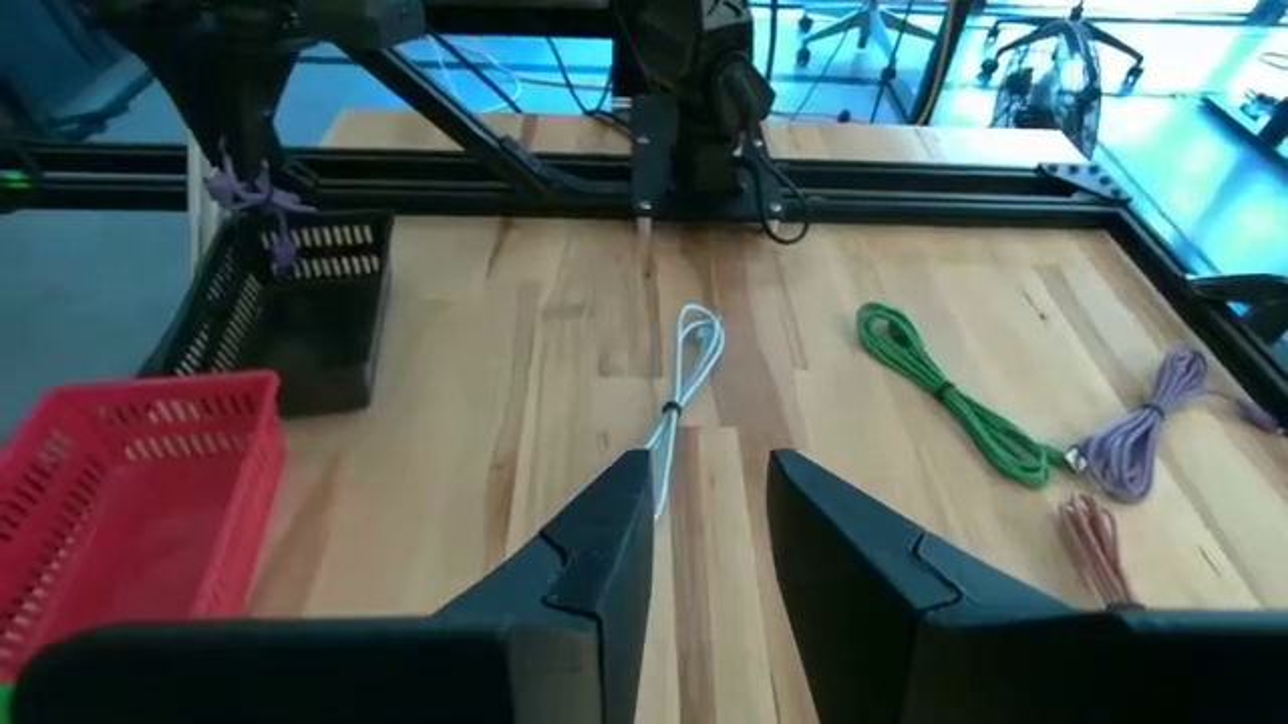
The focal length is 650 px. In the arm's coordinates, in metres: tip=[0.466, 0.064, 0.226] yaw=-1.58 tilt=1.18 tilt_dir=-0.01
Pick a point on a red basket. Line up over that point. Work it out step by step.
Red basket: pixel (141, 465)
Spot straight below the gripper: below the picture
Offset right in the picture ≈ -0.300 m
Offset up in the picture ≈ 0.159 m
Picture right, in the arm's axes = (cos(yaw), sin(yaw)) = (cos(-1.58), sin(-1.58)) = (-0.009, -1.000)
Picture up, in the arm's axes = (-sin(yaw), cos(yaw)) = (1.000, -0.009)
Move = offset right × picture right + offset up × picture up = -0.300 × (-0.009, -1.000) + 0.159 × (1.000, -0.009) = (0.162, 0.299) m
Goal = tip + move = (0.466, 0.064) + (0.162, 0.299) = (0.628, 0.363) m
Length of the move = √(0.162² + 0.299²) = 0.340 m
Already lined up (within 0.02 m)? 0.340 ≥ 0.02, so no
